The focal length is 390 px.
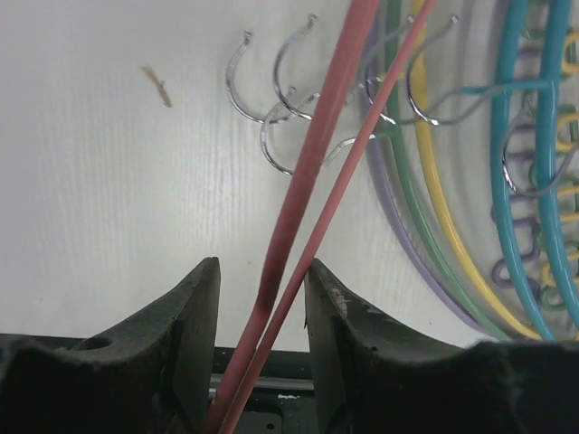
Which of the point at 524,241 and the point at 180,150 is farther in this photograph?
the point at 524,241

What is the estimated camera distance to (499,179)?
238 millimetres

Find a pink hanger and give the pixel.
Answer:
[320, 136]

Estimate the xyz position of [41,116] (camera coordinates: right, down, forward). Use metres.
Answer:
(-0.171, -0.070, 0.258)

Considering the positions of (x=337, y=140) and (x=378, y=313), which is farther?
(x=337, y=140)

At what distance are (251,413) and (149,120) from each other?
0.250 meters

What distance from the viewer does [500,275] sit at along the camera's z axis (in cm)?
29.9

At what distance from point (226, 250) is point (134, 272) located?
75 mm

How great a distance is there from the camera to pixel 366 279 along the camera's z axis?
298 millimetres

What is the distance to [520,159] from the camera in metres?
0.271

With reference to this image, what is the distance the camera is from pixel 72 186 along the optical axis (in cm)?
27.3

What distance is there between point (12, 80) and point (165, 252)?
156mm

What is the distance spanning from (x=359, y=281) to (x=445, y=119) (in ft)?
0.422

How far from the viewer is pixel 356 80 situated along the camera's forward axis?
25.5 cm

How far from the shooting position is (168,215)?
281 mm

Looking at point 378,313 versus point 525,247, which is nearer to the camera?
point 378,313

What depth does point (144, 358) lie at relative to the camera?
59 millimetres

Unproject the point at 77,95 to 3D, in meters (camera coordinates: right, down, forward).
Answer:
(-0.143, -0.082, 0.254)
